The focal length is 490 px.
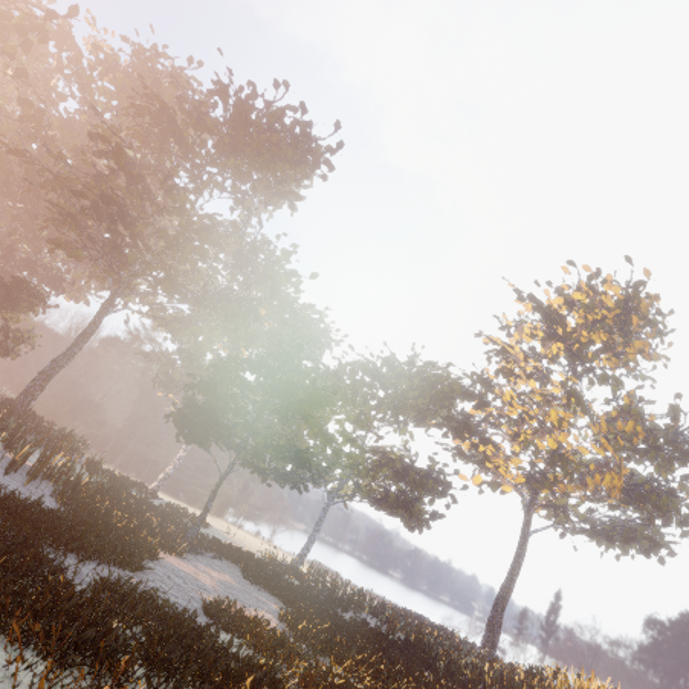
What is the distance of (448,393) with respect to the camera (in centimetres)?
3891

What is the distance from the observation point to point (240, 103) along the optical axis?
30.4 meters

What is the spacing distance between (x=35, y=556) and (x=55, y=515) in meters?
4.42

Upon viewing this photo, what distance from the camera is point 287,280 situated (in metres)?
37.6

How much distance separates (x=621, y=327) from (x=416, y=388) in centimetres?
1844

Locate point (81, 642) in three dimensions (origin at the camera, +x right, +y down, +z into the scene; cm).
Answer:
(-371, 417, 770)

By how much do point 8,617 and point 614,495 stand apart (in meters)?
34.1

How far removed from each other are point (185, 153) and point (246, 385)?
19.0 metres

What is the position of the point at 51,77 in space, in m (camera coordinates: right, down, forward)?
(-27.71, -25.59, 45.24)

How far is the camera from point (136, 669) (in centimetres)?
751

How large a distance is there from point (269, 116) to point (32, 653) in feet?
101

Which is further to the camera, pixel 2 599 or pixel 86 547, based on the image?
pixel 86 547

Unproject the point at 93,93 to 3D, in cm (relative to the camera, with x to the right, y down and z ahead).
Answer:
(-2366, -2400, 4521)

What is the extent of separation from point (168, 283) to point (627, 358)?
35.5 meters

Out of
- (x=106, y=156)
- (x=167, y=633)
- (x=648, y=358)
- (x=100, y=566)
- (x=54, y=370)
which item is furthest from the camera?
(x=648, y=358)

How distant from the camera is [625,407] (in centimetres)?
3419

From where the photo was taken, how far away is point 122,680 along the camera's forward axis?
772 centimetres

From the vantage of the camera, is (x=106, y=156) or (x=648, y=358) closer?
(x=106, y=156)

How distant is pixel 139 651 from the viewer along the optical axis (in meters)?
8.46

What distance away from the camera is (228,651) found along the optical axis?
10.3m

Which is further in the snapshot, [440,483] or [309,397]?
[440,483]

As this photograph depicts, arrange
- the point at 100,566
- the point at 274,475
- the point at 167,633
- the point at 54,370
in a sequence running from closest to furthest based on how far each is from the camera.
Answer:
the point at 167,633 < the point at 100,566 < the point at 274,475 < the point at 54,370

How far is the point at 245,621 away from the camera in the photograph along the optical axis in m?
12.9
